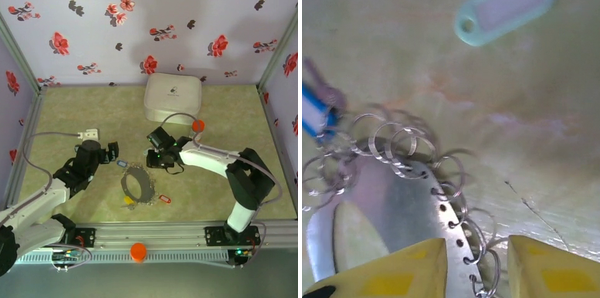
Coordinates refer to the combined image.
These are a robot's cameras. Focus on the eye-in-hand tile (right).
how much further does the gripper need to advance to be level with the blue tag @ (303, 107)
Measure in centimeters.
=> 10.0 cm.
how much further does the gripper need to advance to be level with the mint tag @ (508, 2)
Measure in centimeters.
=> 7.5 cm.
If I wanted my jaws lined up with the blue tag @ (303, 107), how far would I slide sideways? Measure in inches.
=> 4.0 in left to line up with the blue tag @ (303, 107).
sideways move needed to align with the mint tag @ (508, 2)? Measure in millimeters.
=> About 14 mm right.
